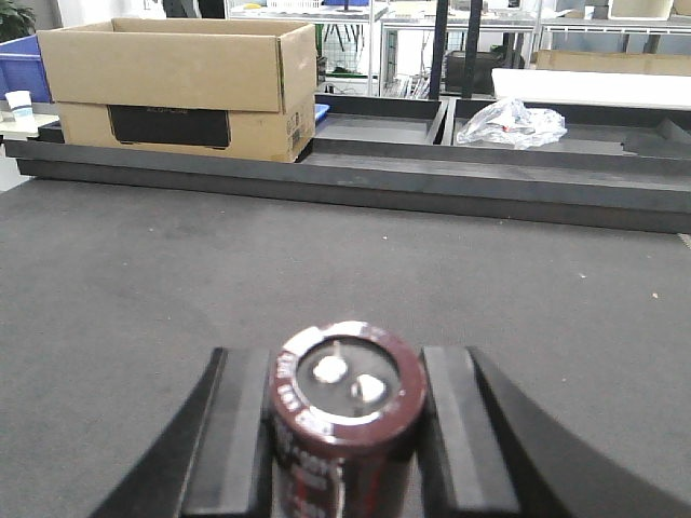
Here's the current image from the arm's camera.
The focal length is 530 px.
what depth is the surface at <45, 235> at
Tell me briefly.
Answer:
Looking through the camera, the surface at <45, 235> is about 90.3 centimeters away.
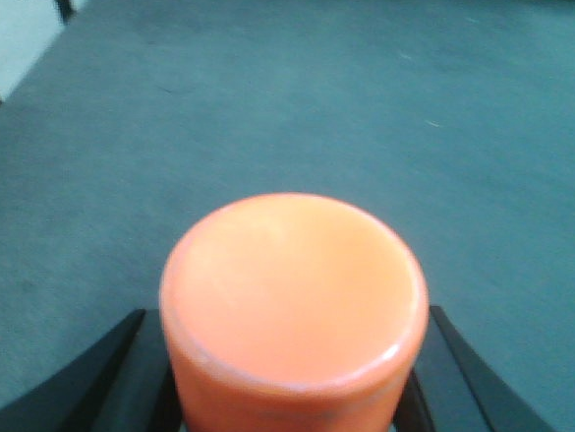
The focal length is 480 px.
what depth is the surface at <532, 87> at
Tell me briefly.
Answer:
Looking through the camera, the surface at <532, 87> is about 52.0 centimeters away.
